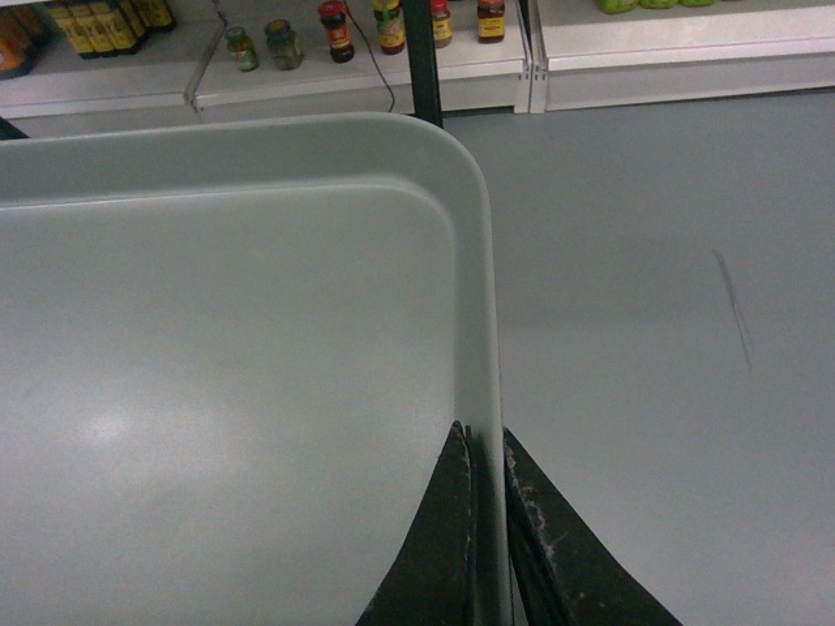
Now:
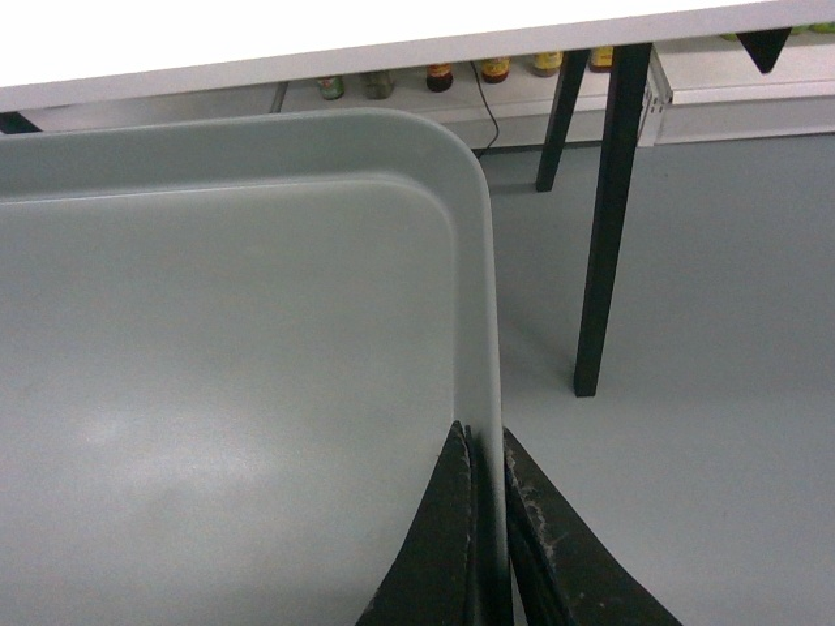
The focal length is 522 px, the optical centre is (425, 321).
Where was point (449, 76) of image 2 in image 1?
[350, 47]
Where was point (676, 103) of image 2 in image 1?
[552, 70]
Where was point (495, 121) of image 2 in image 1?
[389, 89]
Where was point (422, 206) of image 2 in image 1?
moved
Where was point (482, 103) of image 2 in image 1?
[376, 71]
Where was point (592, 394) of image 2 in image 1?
hidden
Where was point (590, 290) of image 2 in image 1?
hidden
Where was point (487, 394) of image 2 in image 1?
on the gripper
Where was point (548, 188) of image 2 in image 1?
hidden
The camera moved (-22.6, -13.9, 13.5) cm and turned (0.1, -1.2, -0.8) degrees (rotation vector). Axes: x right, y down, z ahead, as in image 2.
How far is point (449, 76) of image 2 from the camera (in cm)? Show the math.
In image 1: (350, 47)
Lens distortion: small
With the camera's turn undone = (350, 47) rotated by (-0.1, 1.2, 0.8) degrees = (365, 48)
Disparity in x = 365 - 449 = -84 px
Pixels from centre = 365 - 425 = -60 px
Depth = (focal length × move right - pixels from centre × move ahead) / disparity = (522 × (-22.6) - (-60) × 13.5) / (-84) = (-11797.2 - (-810)) / (-84) = -10987.2 / (-84) = 130.8 cm
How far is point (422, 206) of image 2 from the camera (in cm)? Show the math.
In image 1: it moved, so can't triangulate
Depth by eye ≈ 14.1 cm
